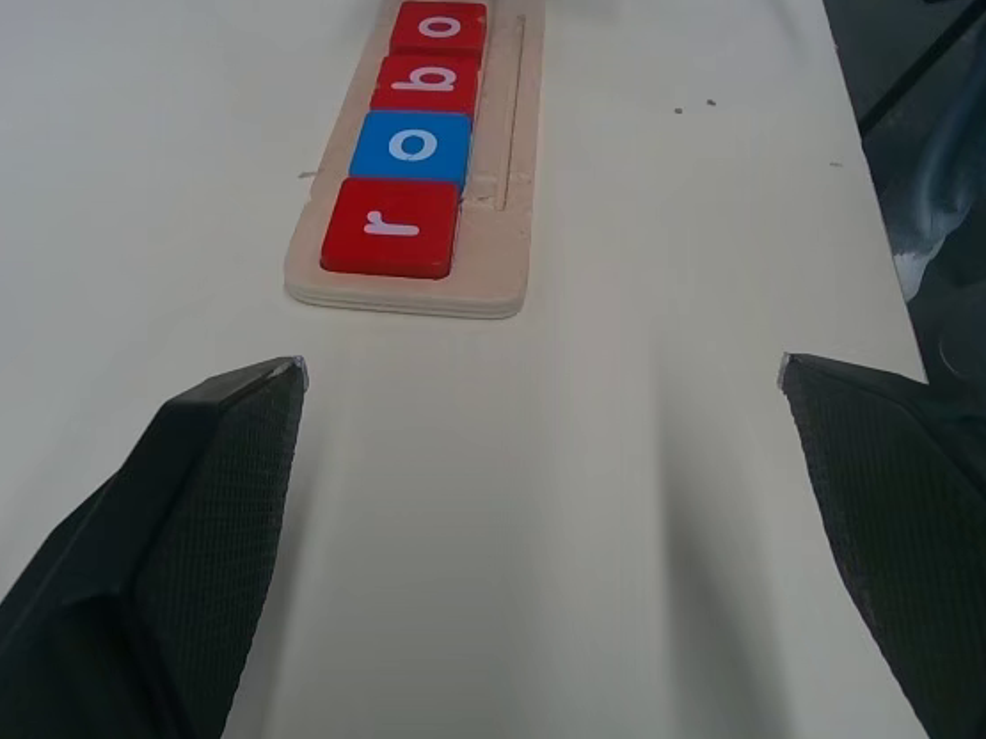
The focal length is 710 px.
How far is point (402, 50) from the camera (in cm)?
26.7
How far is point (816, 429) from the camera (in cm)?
9.6
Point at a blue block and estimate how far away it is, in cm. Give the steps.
Location: (404, 144)
Endpoints: (359, 139), (468, 152)
Size in the image = sqrt((468 - 359)^2 + (152 - 139)^2) = 110 px
Real size: about 3.6 cm
Depth = focal length * real size / size in the image = 710 * 3.6 / 110 = 23.2 cm
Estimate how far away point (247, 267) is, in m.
0.210
